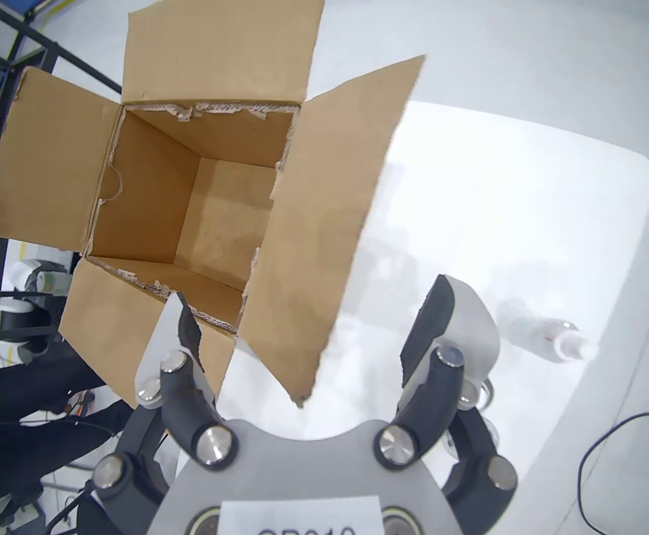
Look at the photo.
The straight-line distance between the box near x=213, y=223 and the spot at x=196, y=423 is 45 centimetres.
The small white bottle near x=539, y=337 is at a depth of 21 centimetres.
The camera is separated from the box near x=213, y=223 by 46 centimetres.
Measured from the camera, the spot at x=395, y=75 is 15 centimetres away.
